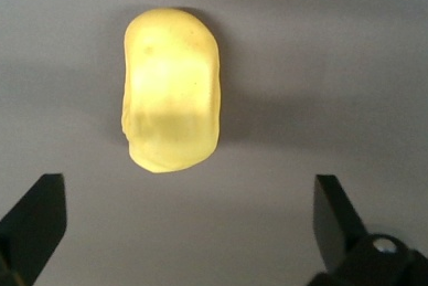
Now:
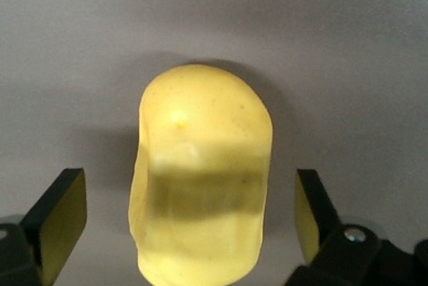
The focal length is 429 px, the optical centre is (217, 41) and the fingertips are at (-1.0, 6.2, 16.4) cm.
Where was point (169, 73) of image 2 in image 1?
[143, 14]
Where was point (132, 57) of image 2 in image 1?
[118, 10]
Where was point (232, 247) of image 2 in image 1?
[192, 131]
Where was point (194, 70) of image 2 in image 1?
[159, 10]
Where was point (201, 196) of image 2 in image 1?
[168, 97]
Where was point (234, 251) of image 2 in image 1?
[194, 133]
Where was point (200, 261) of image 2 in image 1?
[170, 142]
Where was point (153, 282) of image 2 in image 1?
[140, 163]
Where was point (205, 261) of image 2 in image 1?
[174, 141]
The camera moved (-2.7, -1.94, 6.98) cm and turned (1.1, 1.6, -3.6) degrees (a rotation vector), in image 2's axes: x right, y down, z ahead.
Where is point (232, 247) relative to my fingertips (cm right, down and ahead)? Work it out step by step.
Same point in image 1: (192, 131)
Lens distortion: small
With the camera's turn undone = (192, 131) rotated by (-1.1, -1.6, 3.6) degrees = (174, 138)
Parallax in y = 138 - 247 = -109 px
Pixels from centre = 138 - 41 = 97 px
Depth = (focal length * move down - pixels from centre * move ahead) / parallax = (429 * (-1.94) - 97 * 6.98) / (-109) = (-832.26 - 677.06) / (-109) = -1509.32 / (-109) = 13.8 cm
Right of the camera = (x - centre x) * depth / focal length = (232 - 217) * 13.8 / 429 = 0.5 cm
Down from the camera = (y - centre y) * depth / focal length = (247 - 41) * 13.8 / 429 = 6.6 cm
Offset = (right, down, depth) - fingertips = (0.5, 6.6, 13.8) - (-1.0, 6.2, 16.4) = (1.5, 0.4, -2.6) cm
Between the fingers? maybe
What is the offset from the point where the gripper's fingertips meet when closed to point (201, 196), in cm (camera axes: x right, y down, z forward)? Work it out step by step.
Same point in image 1: (168, 97)
Lens distortion: small
With the camera's turn undone = (168, 97) rotated by (-1.1, -1.6, 3.6) degrees = (152, 102)
Parallax in y = 102 - 196 = -94 px
Pixels from centre = 102 - 41 = 61 px
Depth = (focal length * move down - pixels from centre * move ahead) / parallax = (429 * (-1.94) - 61 * 6.98) / (-94) = (-832.26 - 425.78) / (-94) = -1258.04 / (-94) = 13.4 cm
Right of the camera = (x - centre x) * depth / focal length = (201 - 217) * 13.4 / 429 = -0.5 cm
Down from the camera = (y - centre y) * depth / focal length = (196 - 41) * 13.4 / 429 = 4.8 cm
Offset = (right, down, depth) - fingertips = (-0.5, 4.8, 13.4) - (-1.0, 6.2, 16.4) = (0.5, -1.4, -3.0) cm
Between the fingers? maybe
